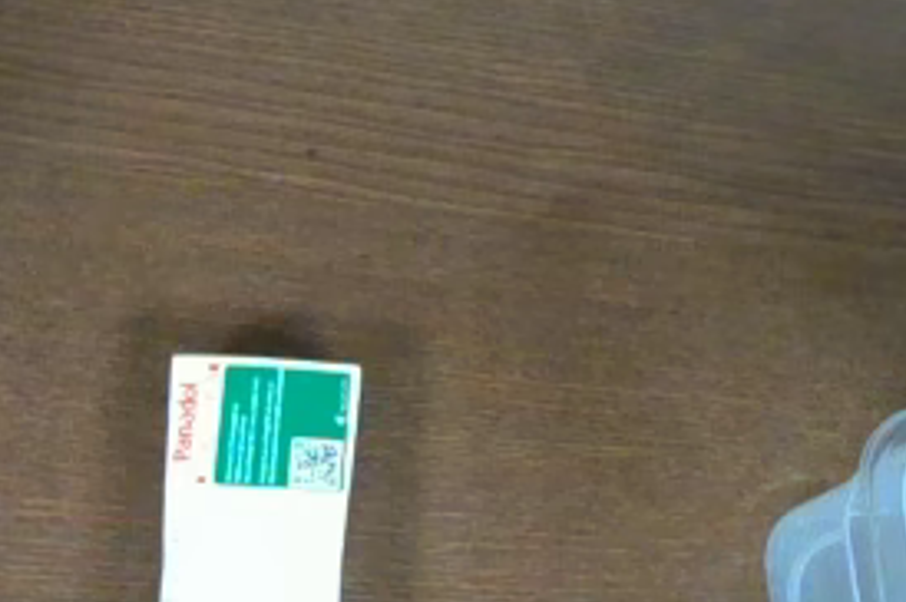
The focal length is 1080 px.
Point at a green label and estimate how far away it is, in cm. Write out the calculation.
Pixel: (286, 405)
Edge pixels: (218, 424), (347, 432)
Span in the image = sqrt((347 - 218)^2 + (432 - 424)^2) = 129 px
Real span: about 3.4 cm
Depth = focal length * real span / span in the image = 1080 * 3.4 / 129 = 28.5 cm
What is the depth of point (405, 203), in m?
0.342
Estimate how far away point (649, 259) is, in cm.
34.7
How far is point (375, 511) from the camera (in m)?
0.313
